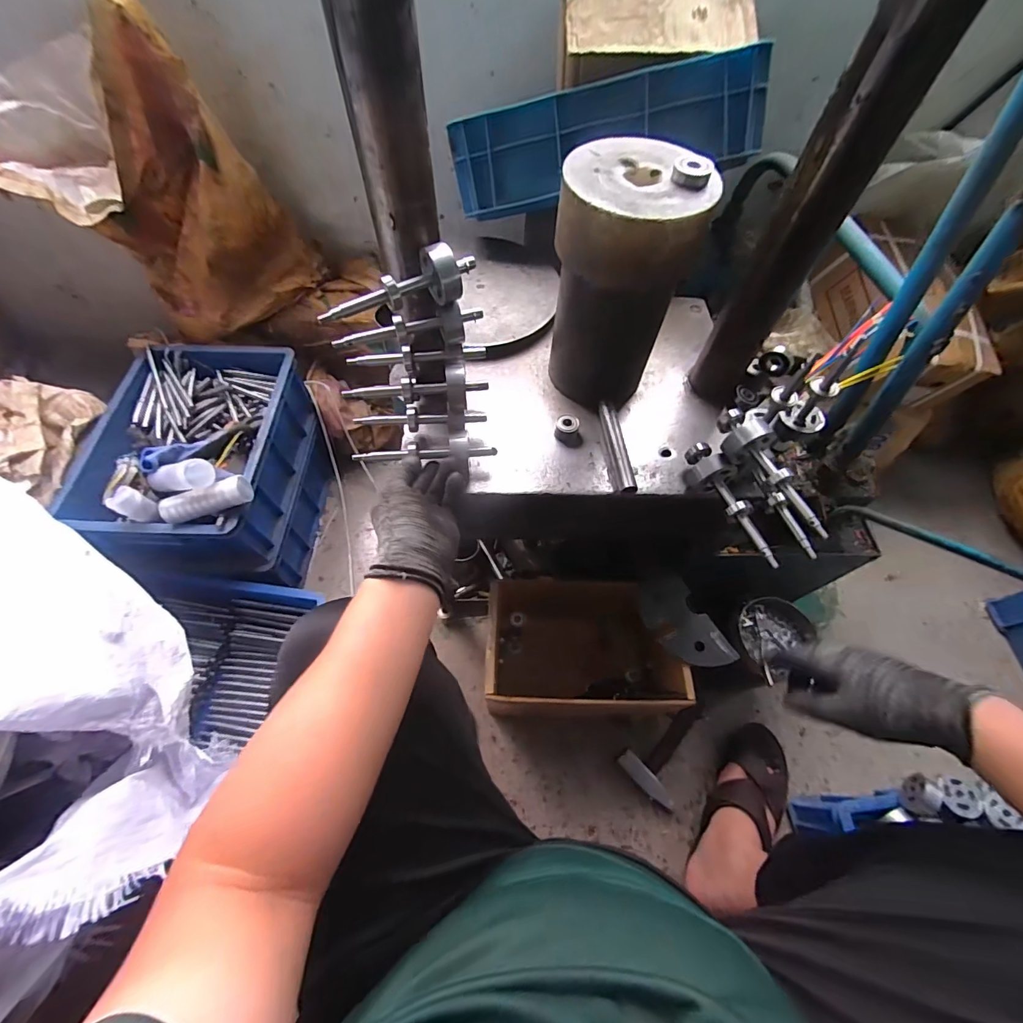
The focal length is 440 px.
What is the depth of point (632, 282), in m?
0.451
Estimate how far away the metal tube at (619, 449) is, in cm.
56.1
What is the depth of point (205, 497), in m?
0.654
